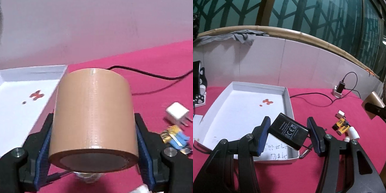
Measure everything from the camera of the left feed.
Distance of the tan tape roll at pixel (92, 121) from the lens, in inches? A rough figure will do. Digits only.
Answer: 3
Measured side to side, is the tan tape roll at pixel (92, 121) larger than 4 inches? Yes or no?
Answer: no
